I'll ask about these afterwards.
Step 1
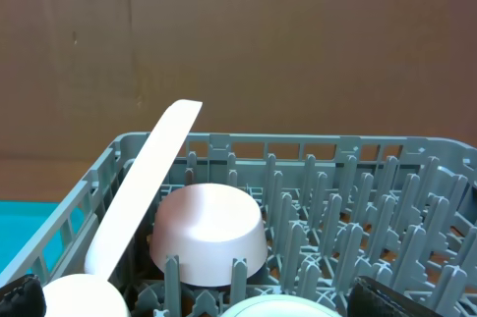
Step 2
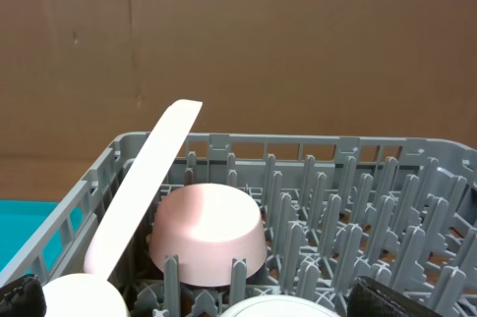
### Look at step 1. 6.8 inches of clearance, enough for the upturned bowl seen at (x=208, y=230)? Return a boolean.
True

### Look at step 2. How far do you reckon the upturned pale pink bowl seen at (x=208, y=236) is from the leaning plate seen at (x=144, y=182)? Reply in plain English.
roughly 3.0 inches

